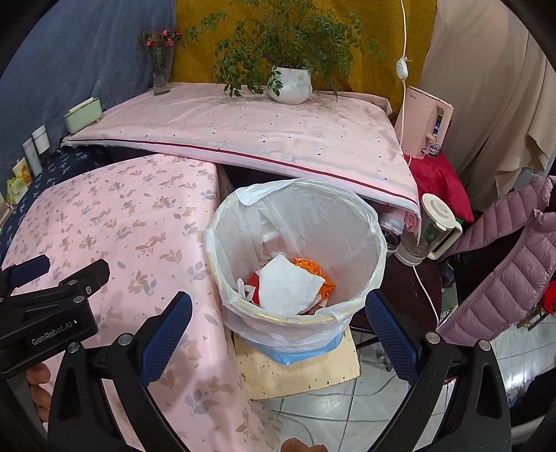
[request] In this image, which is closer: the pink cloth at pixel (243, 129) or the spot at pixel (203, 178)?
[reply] spot at pixel (203, 178)
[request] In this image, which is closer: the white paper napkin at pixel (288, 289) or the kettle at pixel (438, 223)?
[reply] white paper napkin
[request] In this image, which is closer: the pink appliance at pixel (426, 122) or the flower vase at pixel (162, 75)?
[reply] pink appliance
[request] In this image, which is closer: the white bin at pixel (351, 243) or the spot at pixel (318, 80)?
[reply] white bin at pixel (351, 243)
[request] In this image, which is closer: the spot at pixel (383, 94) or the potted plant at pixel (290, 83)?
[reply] potted plant at pixel (290, 83)
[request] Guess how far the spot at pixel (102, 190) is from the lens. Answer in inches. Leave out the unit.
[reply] 13.9
